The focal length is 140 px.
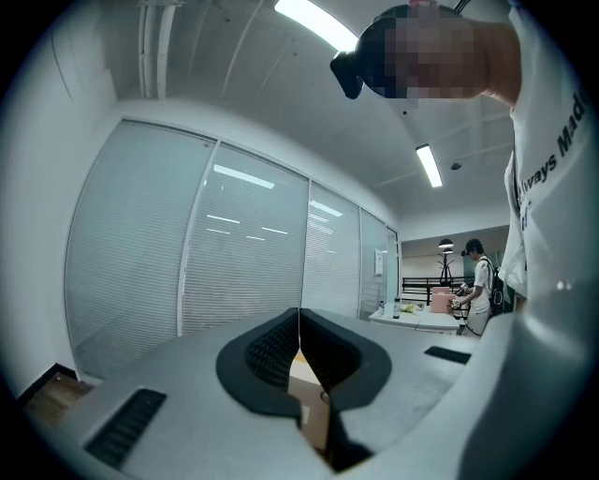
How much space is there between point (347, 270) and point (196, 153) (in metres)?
2.242

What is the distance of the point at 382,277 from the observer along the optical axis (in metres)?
2.593

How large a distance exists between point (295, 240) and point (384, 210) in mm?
2698

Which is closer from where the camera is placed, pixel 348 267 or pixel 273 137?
pixel 273 137

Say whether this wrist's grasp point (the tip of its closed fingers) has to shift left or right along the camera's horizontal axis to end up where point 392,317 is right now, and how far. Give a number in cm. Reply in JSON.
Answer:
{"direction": "right", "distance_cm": 92.5}

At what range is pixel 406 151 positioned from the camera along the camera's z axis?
221.0 cm

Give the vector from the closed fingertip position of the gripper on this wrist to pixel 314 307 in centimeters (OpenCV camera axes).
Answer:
(14.7, 71.8, 140.0)

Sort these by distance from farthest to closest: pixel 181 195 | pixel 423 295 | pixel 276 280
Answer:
pixel 423 295
pixel 276 280
pixel 181 195

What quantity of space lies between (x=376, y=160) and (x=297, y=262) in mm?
2844

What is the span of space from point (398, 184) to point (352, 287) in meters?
3.129

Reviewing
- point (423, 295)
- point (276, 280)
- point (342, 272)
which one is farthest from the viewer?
point (423, 295)

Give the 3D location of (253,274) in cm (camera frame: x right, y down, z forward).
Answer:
(-41.3, 30.7, 118.2)

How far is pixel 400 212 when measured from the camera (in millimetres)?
3543

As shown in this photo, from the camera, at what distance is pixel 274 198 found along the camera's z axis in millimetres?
1396

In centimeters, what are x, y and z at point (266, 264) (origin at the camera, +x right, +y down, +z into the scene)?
(-31.3, 23.5, 126.3)

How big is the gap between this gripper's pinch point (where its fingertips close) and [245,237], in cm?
118.2

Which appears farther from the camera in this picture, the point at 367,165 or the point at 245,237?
the point at 367,165

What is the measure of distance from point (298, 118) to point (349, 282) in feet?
8.534

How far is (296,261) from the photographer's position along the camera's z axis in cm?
145.9

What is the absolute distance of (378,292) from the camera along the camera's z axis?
245.4 cm

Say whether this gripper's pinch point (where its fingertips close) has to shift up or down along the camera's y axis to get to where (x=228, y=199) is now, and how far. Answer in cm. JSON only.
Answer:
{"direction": "up", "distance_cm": 40.3}

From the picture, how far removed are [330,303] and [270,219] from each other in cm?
125.1

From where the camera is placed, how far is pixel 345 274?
1.905m

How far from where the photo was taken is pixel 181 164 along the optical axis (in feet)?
2.966

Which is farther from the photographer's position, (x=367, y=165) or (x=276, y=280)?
(x=367, y=165)

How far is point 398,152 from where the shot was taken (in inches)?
90.28

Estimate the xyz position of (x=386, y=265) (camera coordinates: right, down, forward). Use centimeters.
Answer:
(184.4, 57.1, 274.1)
